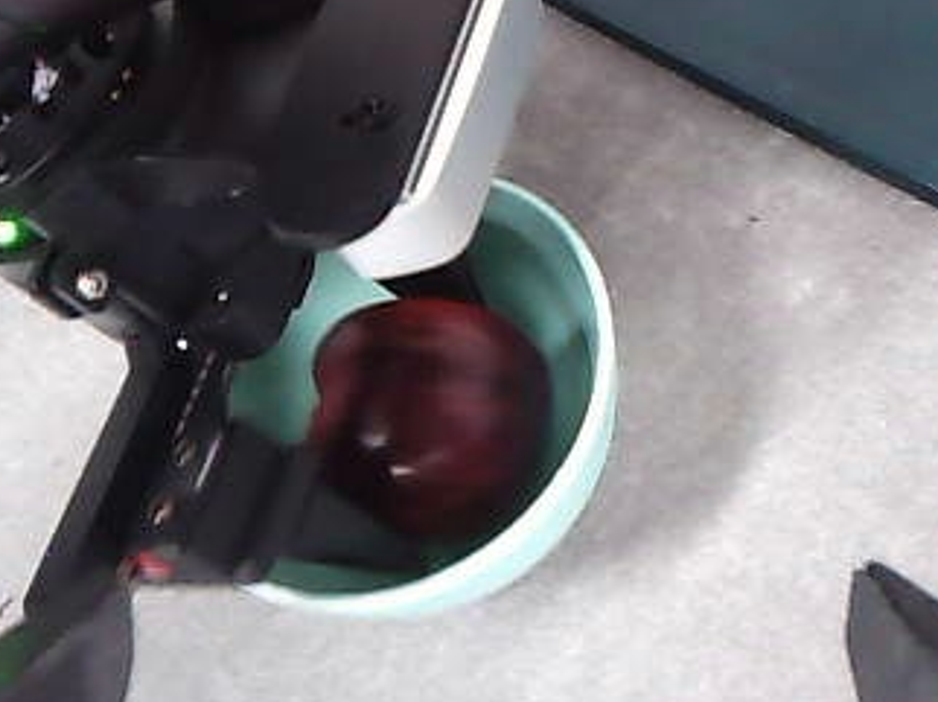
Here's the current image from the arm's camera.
1. So in this frame, is the gripper off to the right or the left of the bowl at (534, 269)?
Left.
2. Which side of the jaws is the glossy dark maroon plum on in the picture, left or right?
Left.
3. To reach the bowl at (534, 269) in this image, which way should the glossy dark maroon plum go vertically?
Up.
